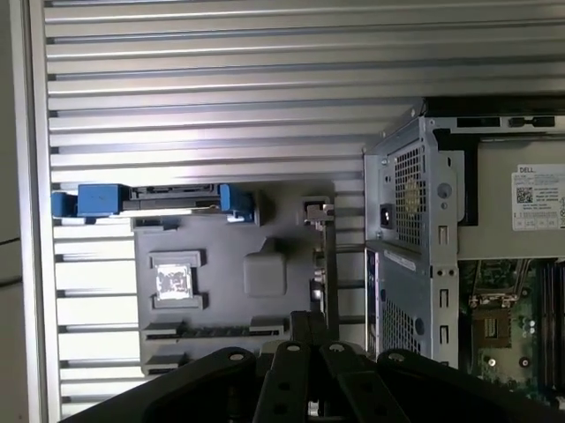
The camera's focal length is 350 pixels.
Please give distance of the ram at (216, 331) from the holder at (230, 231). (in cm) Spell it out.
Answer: eleven centimetres
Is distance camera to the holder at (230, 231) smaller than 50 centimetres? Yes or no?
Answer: yes
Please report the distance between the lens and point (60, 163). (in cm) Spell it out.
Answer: thirty-eight centimetres
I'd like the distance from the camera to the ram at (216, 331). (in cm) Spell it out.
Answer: thirty-seven centimetres
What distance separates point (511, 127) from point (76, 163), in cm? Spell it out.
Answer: forty centimetres
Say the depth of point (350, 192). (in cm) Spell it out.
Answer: thirty-eight centimetres
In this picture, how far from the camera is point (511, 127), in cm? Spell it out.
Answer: twenty-one centimetres
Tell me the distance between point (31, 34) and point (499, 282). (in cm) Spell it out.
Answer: fifty-seven centimetres
